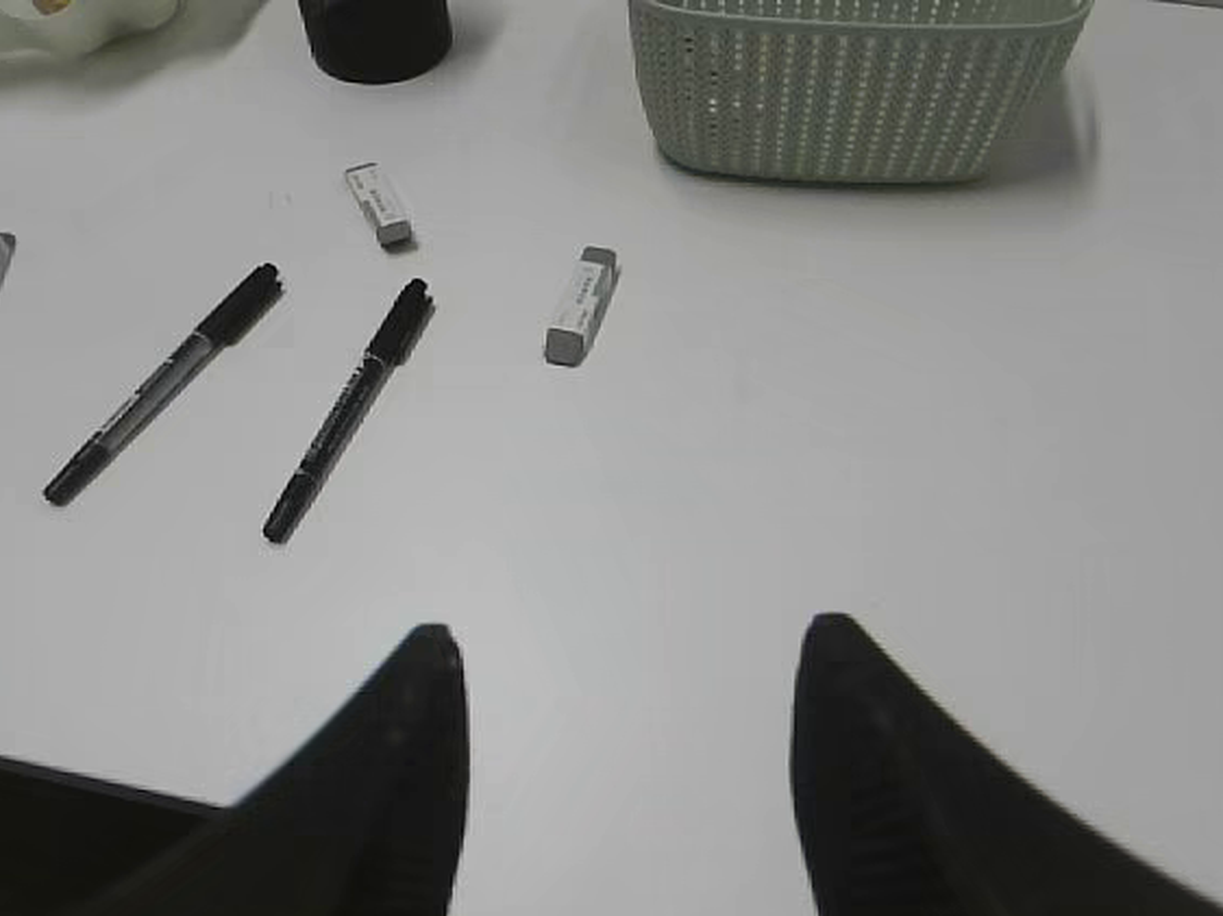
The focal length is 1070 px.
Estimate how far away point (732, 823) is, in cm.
34.1
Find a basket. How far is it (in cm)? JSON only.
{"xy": [860, 88], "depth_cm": 47.2}
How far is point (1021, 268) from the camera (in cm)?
49.1
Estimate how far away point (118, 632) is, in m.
0.381
